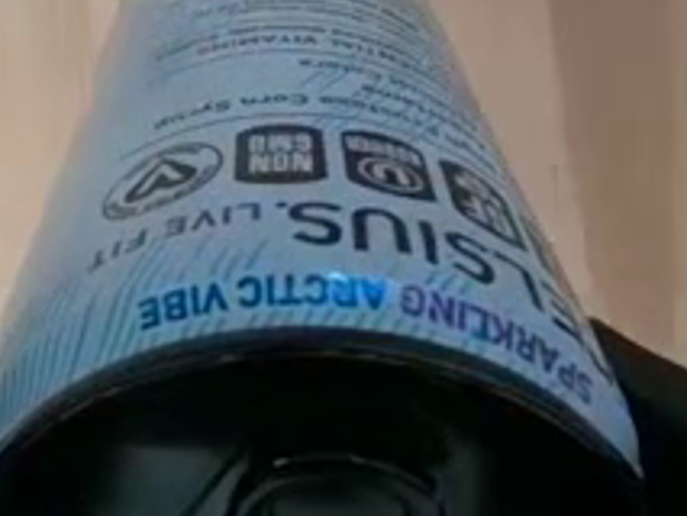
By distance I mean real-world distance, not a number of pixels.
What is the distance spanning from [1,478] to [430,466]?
0.100ft

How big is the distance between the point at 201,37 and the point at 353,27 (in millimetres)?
17

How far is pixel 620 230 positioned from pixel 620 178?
0.045 feet

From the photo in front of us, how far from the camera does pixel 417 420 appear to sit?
7.5 centimetres

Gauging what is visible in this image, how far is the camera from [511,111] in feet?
0.868

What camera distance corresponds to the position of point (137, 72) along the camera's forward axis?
0.115 m

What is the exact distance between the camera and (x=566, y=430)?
0.076m

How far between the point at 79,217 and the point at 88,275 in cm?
1.2

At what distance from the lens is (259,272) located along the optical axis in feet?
0.244

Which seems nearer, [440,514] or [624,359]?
[440,514]

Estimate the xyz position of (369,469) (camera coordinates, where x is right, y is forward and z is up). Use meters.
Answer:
(0.001, 0.076, -0.015)

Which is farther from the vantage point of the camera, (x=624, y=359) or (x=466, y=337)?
(x=624, y=359)

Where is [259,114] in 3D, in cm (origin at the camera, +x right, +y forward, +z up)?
(-0.8, 9.4, 1.3)

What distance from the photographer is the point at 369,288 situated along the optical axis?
7.4 centimetres

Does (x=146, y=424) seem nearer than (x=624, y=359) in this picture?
Yes

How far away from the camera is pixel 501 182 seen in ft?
0.332

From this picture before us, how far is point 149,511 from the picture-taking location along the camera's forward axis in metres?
0.076

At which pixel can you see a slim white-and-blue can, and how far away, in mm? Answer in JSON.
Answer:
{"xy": [291, 295], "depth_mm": 73}
